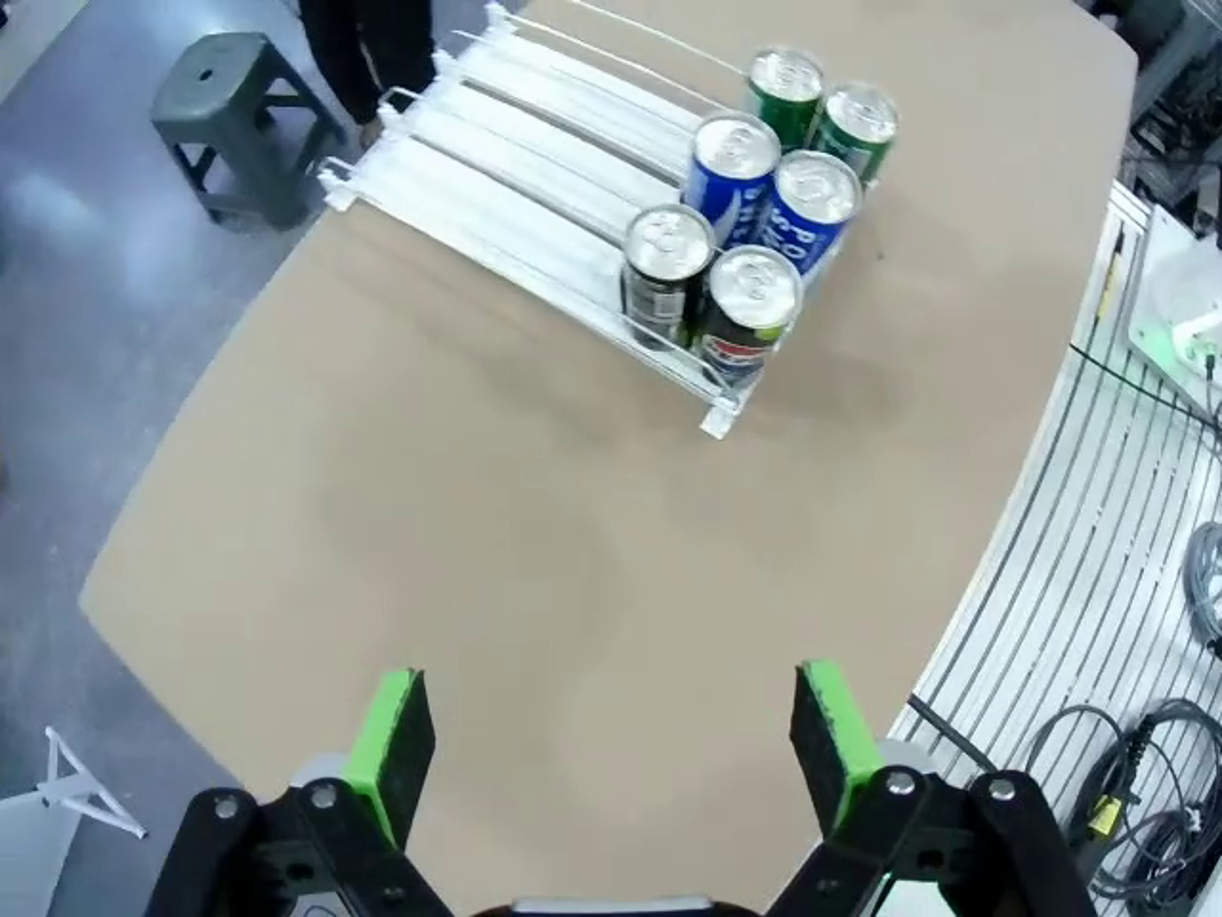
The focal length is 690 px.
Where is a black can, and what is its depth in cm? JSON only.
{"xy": [669, 243], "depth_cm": 38.0}
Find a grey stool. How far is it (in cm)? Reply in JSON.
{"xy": [214, 100], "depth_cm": 110.5}
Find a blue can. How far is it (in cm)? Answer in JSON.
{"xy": [736, 151], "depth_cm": 37.2}
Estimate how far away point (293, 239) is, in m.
1.493
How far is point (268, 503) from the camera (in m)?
0.477
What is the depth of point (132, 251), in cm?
149.9
